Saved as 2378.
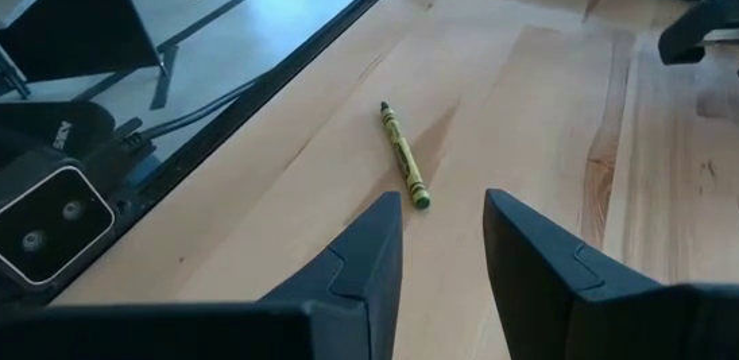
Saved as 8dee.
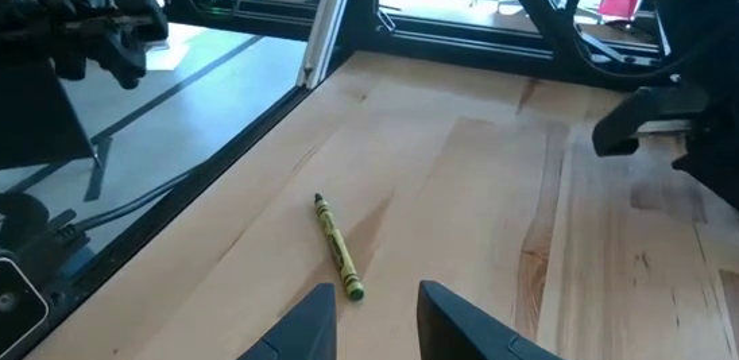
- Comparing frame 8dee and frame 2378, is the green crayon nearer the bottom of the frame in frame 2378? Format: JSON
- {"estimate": "no"}
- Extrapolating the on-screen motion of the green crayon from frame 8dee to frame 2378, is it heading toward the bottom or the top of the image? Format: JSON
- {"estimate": "the top"}
